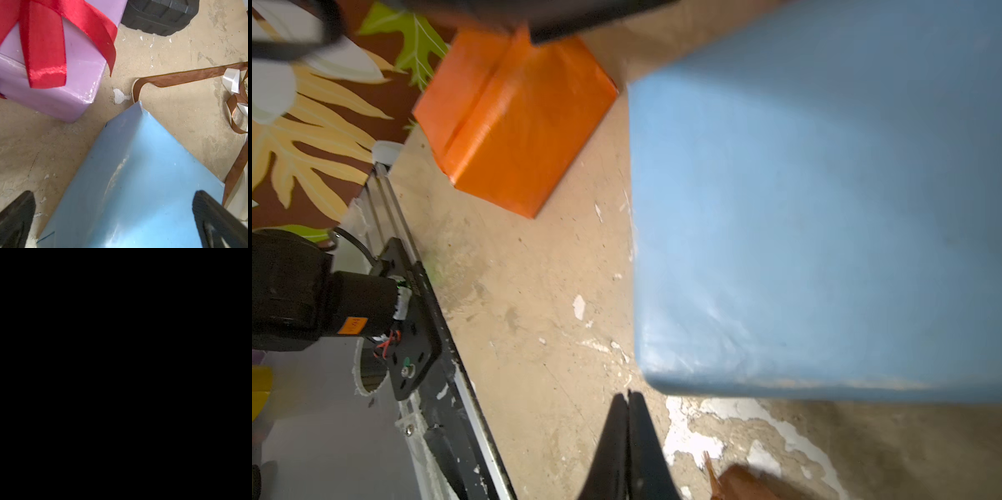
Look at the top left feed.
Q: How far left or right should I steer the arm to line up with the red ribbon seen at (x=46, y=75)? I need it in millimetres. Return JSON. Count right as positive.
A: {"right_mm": -41}
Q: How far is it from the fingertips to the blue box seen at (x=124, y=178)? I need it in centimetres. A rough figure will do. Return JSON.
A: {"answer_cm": 3}
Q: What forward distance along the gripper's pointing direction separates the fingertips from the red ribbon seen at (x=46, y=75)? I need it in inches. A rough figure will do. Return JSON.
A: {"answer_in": 1}
